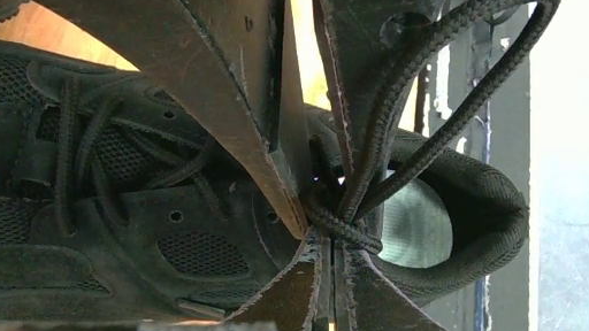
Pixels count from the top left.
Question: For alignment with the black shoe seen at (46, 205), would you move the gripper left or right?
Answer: left

